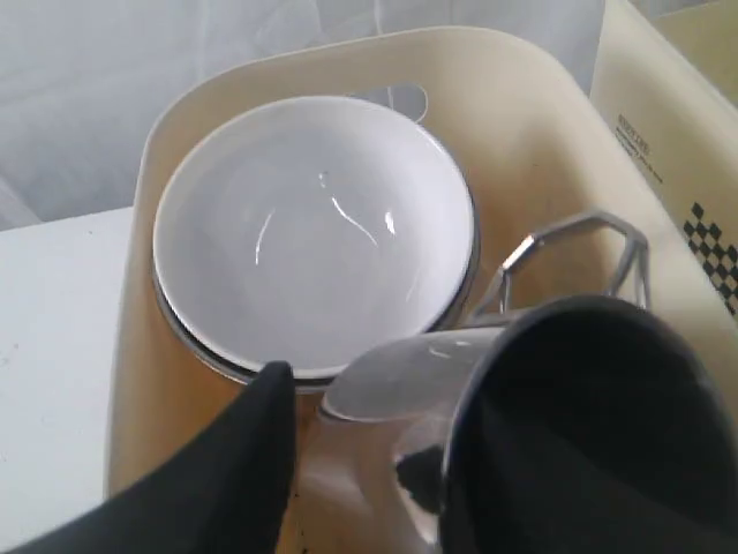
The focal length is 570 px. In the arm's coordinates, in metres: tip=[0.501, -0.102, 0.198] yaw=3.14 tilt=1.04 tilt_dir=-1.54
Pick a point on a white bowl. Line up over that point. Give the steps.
White bowl: pixel (314, 225)
Where the gripper would land: (381, 465)
Gap right in the picture ~ -0.024 m
Gap up in the picture ~ 0.091 m
Picture right, in the arm's axes = (cos(yaw), sin(yaw)) = (cos(3.14), sin(3.14)) = (-1.000, 0.002)
Picture up, in the arm's axes = (-sin(yaw), cos(yaw)) = (-0.002, -1.000)
Move = gap right * picture right + gap up * picture up = -0.024 * (-1.000, 0.002) + 0.091 * (-0.002, -1.000) = (0.024, -0.091) m
New position = tip + move = (0.501, -0.102) + (0.024, -0.091) = (0.525, -0.193) m
Length of the move = sqrt(0.024**2 + (-0.091)**2) = 0.094 m
Lined up before moving (within 0.02 m)? 0.094 >= 0.02, so no
